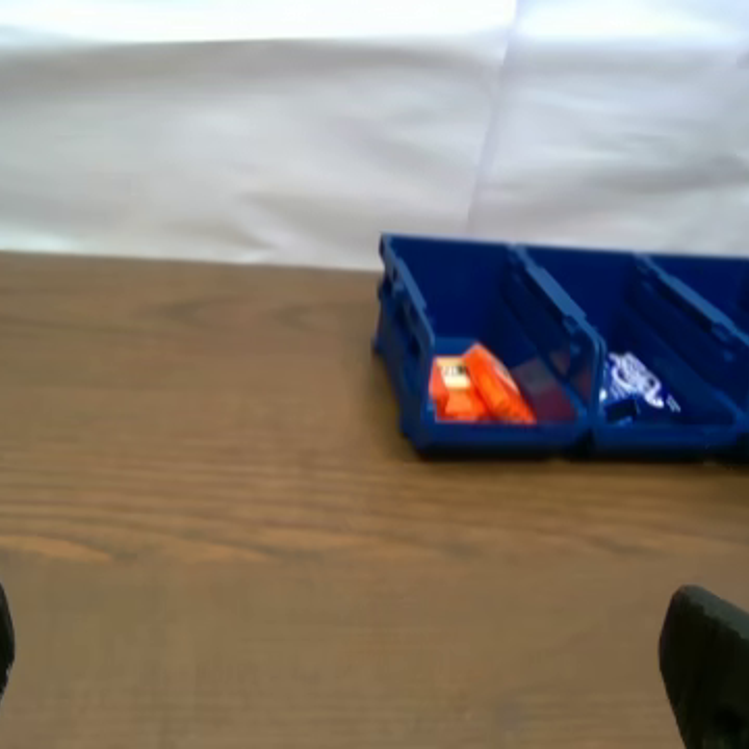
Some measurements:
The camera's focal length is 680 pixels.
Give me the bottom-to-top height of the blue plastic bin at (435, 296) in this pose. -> Approximately 83 mm.
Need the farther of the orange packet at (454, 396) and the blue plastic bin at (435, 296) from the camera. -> The blue plastic bin.
